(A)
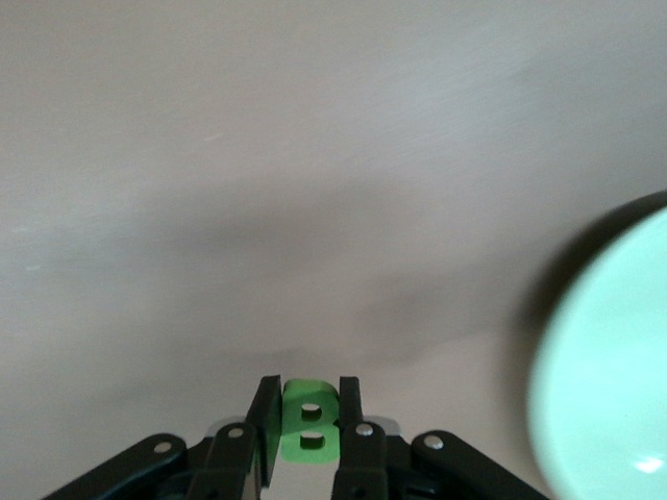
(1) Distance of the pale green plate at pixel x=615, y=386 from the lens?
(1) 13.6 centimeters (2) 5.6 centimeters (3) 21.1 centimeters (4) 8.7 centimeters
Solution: 3
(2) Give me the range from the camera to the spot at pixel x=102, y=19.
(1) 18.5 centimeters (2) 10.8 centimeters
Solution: 1
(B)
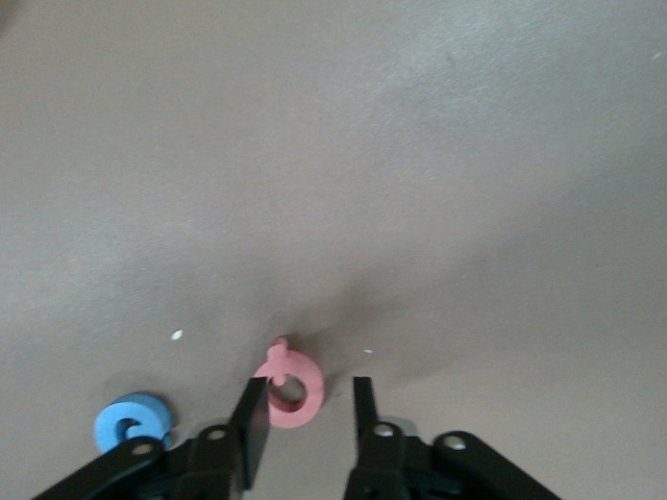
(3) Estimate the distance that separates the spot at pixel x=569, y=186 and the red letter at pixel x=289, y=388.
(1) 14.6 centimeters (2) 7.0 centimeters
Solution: 1
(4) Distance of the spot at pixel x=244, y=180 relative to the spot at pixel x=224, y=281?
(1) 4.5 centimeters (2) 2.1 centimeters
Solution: 1
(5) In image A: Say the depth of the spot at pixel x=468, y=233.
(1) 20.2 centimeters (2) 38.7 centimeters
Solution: 1
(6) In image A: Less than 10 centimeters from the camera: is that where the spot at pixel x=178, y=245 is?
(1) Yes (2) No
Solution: 2
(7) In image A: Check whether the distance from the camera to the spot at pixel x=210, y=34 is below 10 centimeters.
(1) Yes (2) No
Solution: 2
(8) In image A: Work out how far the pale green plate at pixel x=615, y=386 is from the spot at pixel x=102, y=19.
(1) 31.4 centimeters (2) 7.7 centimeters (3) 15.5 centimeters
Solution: 1
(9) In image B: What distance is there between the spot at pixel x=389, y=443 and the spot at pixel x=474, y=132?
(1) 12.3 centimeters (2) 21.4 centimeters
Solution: 1
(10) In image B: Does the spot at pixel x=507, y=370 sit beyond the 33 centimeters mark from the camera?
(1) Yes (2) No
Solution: 2
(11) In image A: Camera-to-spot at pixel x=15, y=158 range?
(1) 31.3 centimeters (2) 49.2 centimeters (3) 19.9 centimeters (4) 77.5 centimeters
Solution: 3
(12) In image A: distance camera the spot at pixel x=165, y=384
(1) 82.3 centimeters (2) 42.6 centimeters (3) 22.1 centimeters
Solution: 3
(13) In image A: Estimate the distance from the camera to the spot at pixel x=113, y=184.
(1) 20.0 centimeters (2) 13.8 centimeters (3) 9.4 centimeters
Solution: 1
